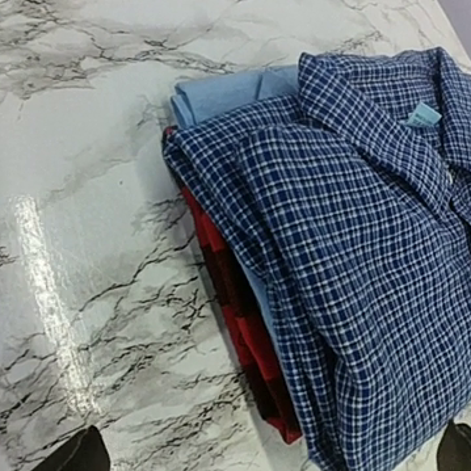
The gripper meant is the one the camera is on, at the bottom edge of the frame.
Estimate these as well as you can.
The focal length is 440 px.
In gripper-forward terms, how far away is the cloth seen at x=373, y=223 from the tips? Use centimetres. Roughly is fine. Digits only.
13
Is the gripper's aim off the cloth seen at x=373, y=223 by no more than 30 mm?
nope
